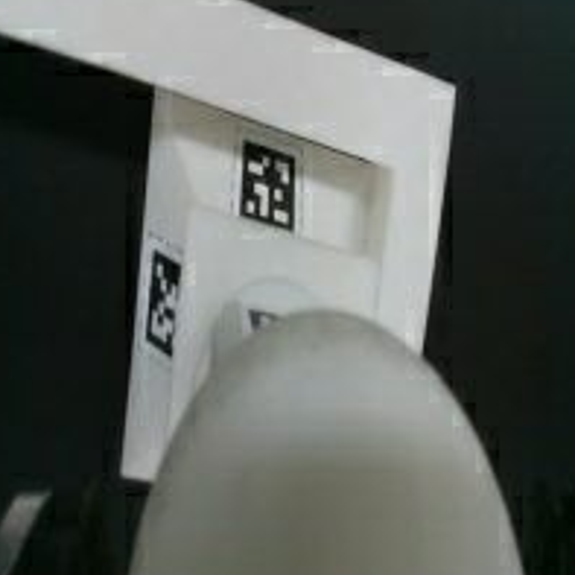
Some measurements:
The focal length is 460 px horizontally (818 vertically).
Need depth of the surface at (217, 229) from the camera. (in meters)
About 0.127 meters.
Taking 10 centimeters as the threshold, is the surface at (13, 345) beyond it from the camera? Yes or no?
Yes.
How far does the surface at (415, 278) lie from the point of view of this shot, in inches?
About 6.9 inches.
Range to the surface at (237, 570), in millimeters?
About 63 millimeters.
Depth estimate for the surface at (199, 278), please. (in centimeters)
About 12.7 centimeters.
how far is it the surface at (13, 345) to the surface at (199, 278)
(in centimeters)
About 9.7 centimeters.
